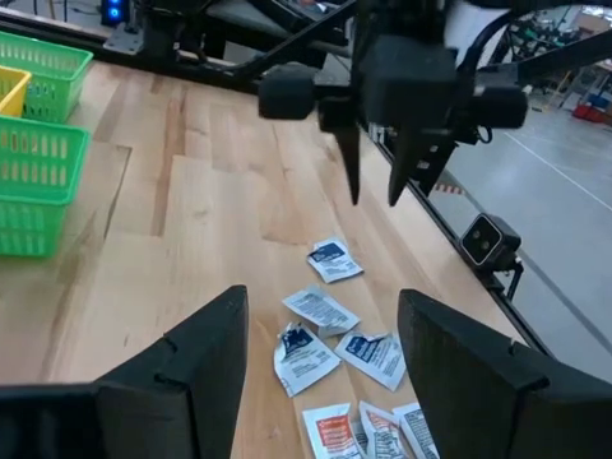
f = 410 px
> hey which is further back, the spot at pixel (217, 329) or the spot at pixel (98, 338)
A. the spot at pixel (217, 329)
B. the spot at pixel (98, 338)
B
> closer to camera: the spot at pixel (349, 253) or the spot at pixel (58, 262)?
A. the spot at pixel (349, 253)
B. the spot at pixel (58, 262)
B
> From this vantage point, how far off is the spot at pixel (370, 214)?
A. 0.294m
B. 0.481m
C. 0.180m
B
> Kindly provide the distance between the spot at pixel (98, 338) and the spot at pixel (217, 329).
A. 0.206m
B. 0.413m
A
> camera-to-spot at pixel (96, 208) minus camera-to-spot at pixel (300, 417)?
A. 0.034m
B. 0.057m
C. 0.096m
C
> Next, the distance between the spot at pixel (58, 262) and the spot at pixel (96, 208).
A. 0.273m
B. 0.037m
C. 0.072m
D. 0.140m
C
